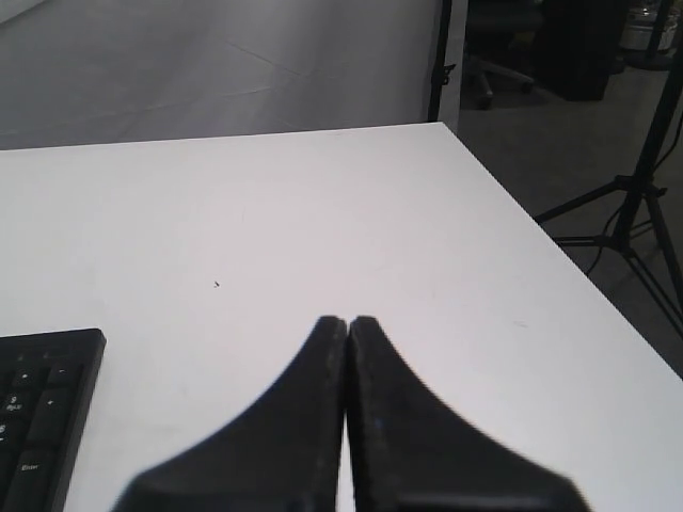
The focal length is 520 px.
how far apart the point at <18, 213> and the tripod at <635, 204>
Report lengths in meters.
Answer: 1.312 m
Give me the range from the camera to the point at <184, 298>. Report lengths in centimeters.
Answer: 40.4 cm
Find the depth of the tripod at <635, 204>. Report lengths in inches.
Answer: 51.6 in
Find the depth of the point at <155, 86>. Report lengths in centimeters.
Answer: 103.7 cm
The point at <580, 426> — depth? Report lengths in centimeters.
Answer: 31.0 cm
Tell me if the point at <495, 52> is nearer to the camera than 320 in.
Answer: yep
